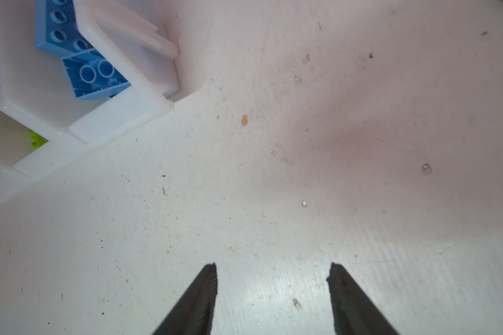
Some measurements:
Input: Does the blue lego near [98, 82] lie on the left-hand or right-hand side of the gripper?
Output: left
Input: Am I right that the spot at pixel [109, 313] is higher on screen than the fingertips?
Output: no
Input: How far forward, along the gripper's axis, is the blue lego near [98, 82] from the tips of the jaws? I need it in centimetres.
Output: 12.6 cm
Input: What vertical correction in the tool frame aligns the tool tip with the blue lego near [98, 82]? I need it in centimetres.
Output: up 5.5 cm
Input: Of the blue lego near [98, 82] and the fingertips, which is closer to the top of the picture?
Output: the blue lego near [98, 82]
